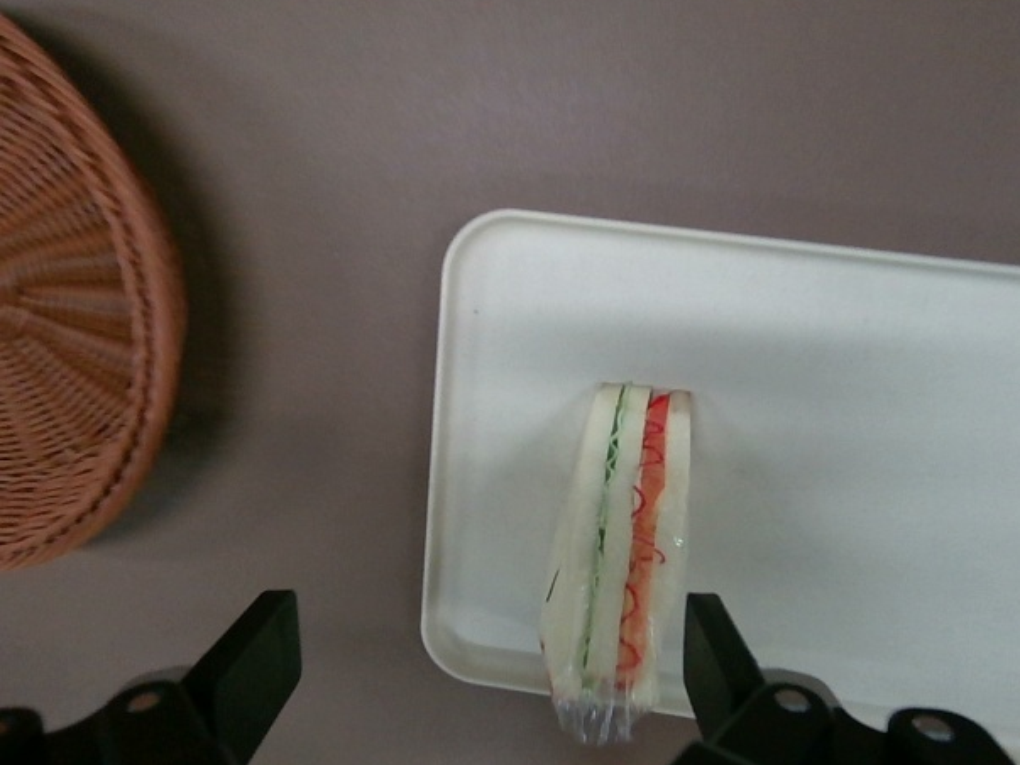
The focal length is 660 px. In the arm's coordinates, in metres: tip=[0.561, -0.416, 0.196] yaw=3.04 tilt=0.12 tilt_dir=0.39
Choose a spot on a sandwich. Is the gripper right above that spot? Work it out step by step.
Sandwich: at (623, 533)
Spot straight below the gripper: (557, 411)
Gap right in the image ≈ 0.033 m
Gap up in the image ≈ -0.042 m
Image right, in the arm's axes = (cos(yaw), sin(yaw)) = (cos(3.04), sin(3.04)) = (-0.995, 0.101)
Image up, in the arm's axes = (-sin(yaw), cos(yaw)) = (-0.101, -0.995)
Move = gap right * image right + gap up * image up = 0.033 * (-0.995, 0.101) + (-0.042) * (-0.101, -0.995) = (-0.029, 0.045) m
Goal = tip + move = (0.561, -0.416) + (-0.029, 0.045) = (0.532, -0.371) m
Length of the move = sqrt((-0.029)^2 + 0.045^2) = 0.054 m
Lined up (within 0.02 m)? 0.054 >= 0.02, so no
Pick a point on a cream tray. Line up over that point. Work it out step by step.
Cream tray: at (880, 381)
Spot straight below the gripper: (557, 411)
Gap right in the image ≈ 0.159 m
Gap up in the image ≈ 0.018 m
Image right, in the arm's axes = (cos(yaw), sin(yaw)) = (cos(3.04), sin(3.04)) = (-0.995, 0.101)
Image up, in the arm's axes = (-sin(yaw), cos(yaw)) = (-0.101, -0.995)
Move = gap right * image right + gap up * image up = 0.159 * (-0.995, 0.101) + 0.018 * (-0.101, -0.995) = (-0.160, -0.002) m
Goal = tip + move = (0.561, -0.416) + (-0.160, -0.002) = (0.401, -0.418) m
Length of the move = sqrt((-0.160)^2 + (-0.002)^2) = 0.160 m
Already lined up (within 0.02 m)? 0.160 >= 0.02, so no
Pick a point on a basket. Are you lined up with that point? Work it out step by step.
Basket: at (70, 417)
Spot straight below the gripper: (557, 411)
Gap right in the image ≈ -0.267 m
Gap up in the image ≈ -0.005 m
Image right, in the arm's axes = (cos(yaw), sin(yaw)) = (cos(3.04), sin(3.04)) = (-0.995, 0.101)
Image up, in the arm's axes = (-sin(yaw), cos(yaw)) = (-0.101, -0.995)
Move = gap right * image right + gap up * image up = -0.267 * (-0.995, 0.101) + (-0.005) * (-0.101, -0.995) = (0.266, -0.022) m
Goal = tip + move = (0.561, -0.416) + (0.266, -0.022) = (0.827, -0.438) m
Length of the move = sqrt(0.266^2 + (-0.022)^2) = 0.267 m
Lined up (within 0.02 m)? 0.267 >= 0.02, so no
